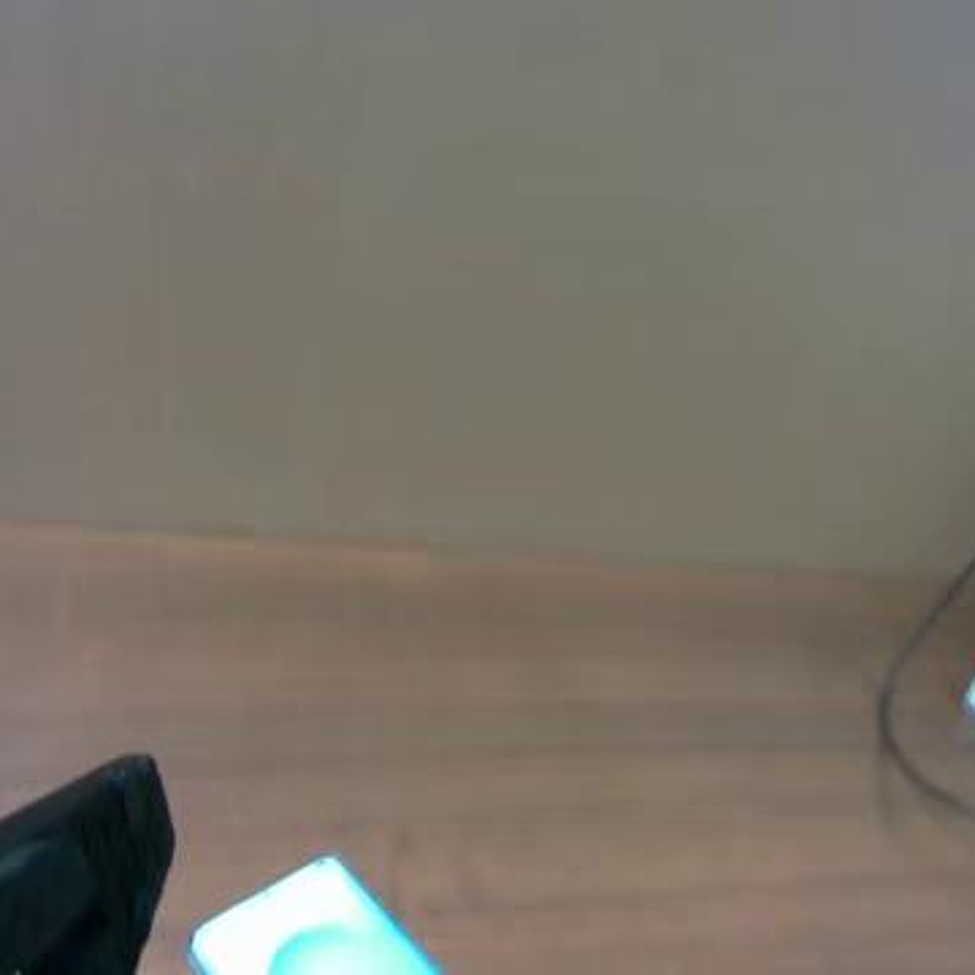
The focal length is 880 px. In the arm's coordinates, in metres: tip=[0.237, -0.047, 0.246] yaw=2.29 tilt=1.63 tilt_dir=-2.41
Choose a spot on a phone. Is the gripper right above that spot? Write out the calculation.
Phone: pixel (310, 930)
Spot straight below the gripper: below the picture
Offset right in the picture ≈ -0.062 m
Offset up in the picture ≈ 0.181 m
Picture right, in the arm's axes = (cos(yaw), sin(yaw)) = (cos(2.29), sin(2.29)) = (-0.659, 0.752)
Picture up, in the arm's axes = (-sin(yaw), cos(yaw)) = (-0.752, -0.659)
Move = offset right × picture right + offset up × picture up = -0.062 × (-0.659, 0.752) + 0.181 × (-0.752, -0.659) = (-0.095, -0.166) m
Goal = tip + move = (0.237, -0.047) + (-0.095, -0.166) = (0.142, -0.213) m
Length of the move = √((-0.095)² + (-0.166)²) = 0.191 m
Lined up (within 0.02 m)? 0.191 ≥ 0.02, so no
